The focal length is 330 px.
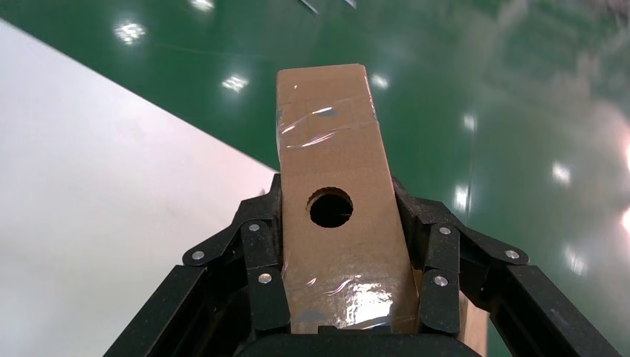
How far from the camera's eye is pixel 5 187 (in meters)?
0.522

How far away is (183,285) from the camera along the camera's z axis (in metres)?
0.090

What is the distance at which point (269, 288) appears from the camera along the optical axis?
0.291 feet

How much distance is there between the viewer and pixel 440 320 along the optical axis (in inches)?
3.05

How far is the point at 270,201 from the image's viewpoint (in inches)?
5.30
